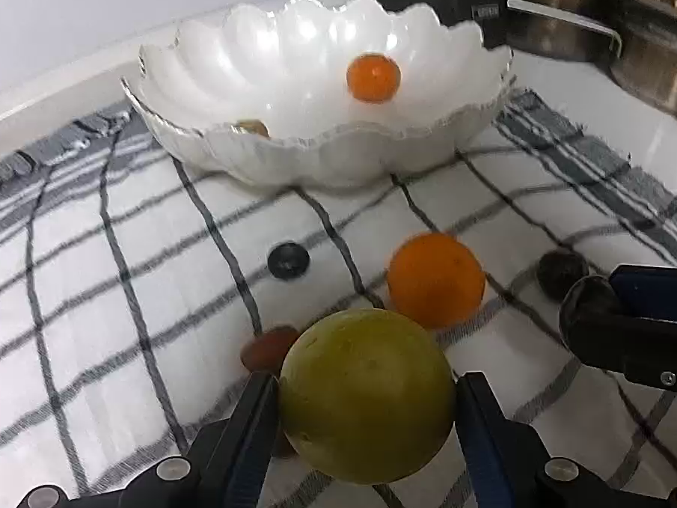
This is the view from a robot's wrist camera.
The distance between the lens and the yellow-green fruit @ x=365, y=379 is 10.1 cm.
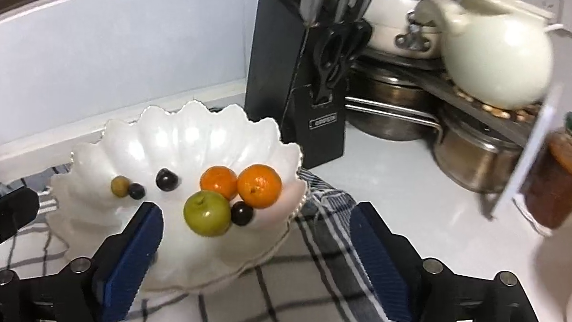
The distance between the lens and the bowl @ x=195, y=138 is 40.3 cm.
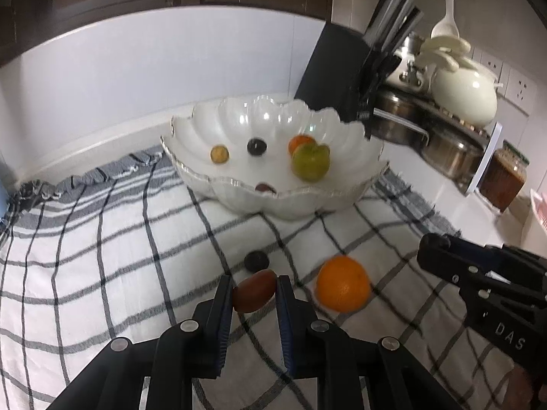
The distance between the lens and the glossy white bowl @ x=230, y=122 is 36.1 cm.
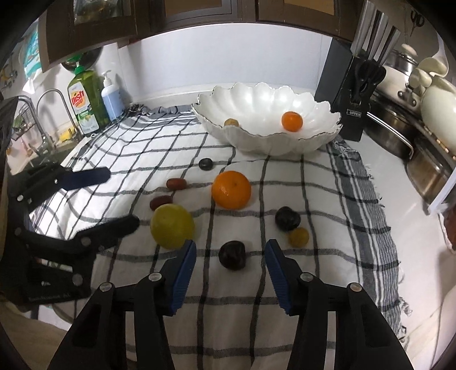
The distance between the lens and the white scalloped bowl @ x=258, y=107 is 38.9 cm.
